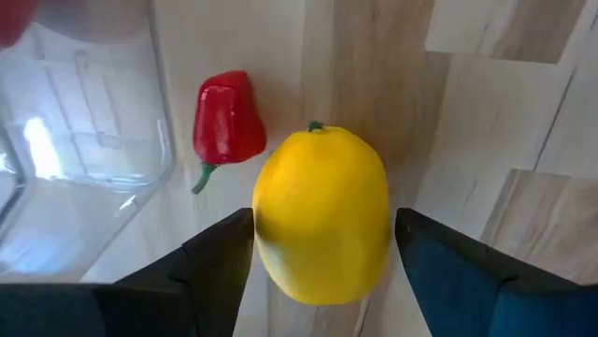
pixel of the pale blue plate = pale blue plate not found
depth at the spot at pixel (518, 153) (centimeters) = 11.3
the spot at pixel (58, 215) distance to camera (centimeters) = 18.3
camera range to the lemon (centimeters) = 9.3
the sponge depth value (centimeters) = not in view
